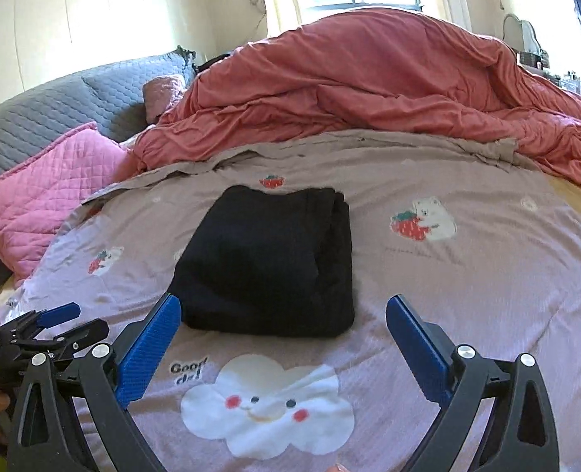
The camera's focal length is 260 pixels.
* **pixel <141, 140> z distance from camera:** 779 mm
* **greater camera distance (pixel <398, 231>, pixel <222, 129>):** pixel <222, 129>
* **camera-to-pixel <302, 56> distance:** 528 mm
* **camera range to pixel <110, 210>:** 577 mm
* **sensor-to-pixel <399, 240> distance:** 305 mm
